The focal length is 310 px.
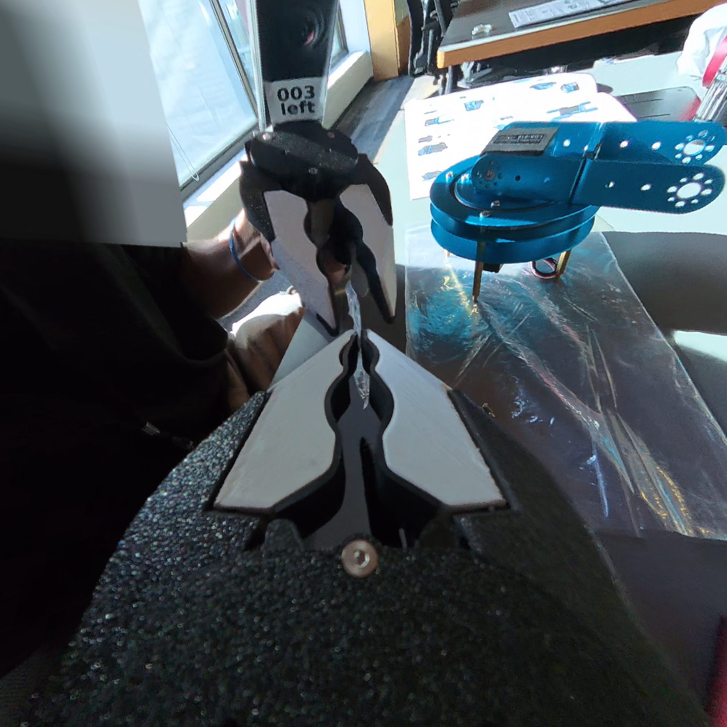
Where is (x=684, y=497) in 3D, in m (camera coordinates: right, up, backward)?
(0.160, -0.067, -0.152)

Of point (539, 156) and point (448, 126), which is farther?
point (448, 126)

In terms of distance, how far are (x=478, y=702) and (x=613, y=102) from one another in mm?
650

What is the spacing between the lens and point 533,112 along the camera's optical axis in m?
0.457

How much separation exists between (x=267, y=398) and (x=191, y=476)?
2.9 centimetres

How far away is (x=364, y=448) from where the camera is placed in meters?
0.204

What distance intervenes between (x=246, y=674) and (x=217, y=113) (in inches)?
113.67

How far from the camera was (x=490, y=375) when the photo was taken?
0.217m

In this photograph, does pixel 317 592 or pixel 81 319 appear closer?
pixel 317 592

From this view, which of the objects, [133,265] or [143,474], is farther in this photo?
[133,265]

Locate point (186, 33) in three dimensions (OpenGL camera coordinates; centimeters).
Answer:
(-106.0, 197.8, -182.6)

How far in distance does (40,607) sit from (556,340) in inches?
16.80

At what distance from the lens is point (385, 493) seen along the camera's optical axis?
0.072 m

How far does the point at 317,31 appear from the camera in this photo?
6.37 inches

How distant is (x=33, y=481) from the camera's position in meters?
0.206

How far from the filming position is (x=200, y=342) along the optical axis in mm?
373

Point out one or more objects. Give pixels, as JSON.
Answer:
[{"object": "bag", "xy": [361, 383]}]

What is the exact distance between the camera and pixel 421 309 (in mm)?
271
